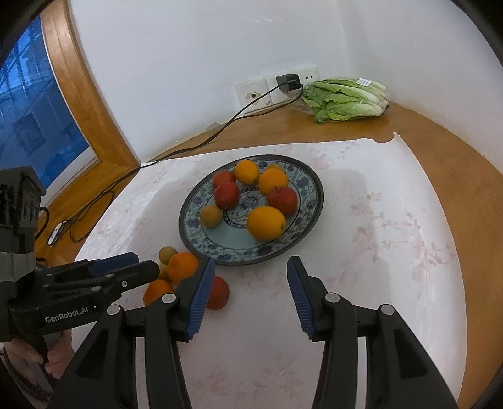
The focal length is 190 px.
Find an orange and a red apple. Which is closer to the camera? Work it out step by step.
Orange: pixel (273, 178), depth ≈ 21.4 cm
Red apple: pixel (282, 198), depth ≈ 19.1 cm
Compare the depths: 19.1 < 21.4
Answer: red apple
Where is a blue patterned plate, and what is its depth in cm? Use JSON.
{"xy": [229, 243], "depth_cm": 20.5}
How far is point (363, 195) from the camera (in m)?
0.199
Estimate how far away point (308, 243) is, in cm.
18.3
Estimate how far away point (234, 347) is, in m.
0.134
